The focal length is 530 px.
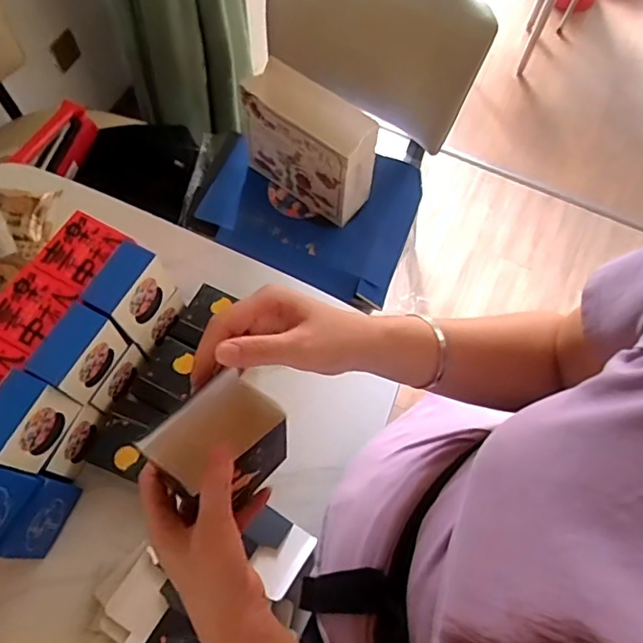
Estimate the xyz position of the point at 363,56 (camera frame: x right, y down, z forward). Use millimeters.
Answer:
(85, -538, 1083)

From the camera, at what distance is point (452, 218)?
1.645 meters

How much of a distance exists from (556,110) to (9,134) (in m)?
1.658

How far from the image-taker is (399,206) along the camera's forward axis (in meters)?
1.135

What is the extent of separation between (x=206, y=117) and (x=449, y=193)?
0.763m

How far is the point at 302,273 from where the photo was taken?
1.080 m

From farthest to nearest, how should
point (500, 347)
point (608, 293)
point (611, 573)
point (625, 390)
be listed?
1. point (500, 347)
2. point (608, 293)
3. point (625, 390)
4. point (611, 573)

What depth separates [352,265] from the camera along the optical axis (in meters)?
1.087

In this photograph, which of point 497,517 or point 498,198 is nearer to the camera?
point 497,517

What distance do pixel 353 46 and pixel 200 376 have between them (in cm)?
92.8

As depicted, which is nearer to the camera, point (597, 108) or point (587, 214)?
point (587, 214)

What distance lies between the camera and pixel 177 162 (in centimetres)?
120.3

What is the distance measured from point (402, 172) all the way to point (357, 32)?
284 millimetres

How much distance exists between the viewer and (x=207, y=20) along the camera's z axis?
53.67 inches

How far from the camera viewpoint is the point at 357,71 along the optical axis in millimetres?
1113

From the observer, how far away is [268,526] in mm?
650

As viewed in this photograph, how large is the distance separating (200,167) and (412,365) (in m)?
0.961

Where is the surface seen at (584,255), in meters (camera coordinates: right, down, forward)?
(0.796, -0.200, 1.613)

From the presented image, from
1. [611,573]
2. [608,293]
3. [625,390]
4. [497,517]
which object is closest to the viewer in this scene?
[611,573]

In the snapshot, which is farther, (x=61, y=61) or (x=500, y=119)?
(x=500, y=119)

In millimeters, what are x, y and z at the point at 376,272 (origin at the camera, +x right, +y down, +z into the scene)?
(113, -101, 1089)

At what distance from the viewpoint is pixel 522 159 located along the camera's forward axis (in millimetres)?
1850

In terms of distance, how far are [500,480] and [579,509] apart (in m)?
0.056
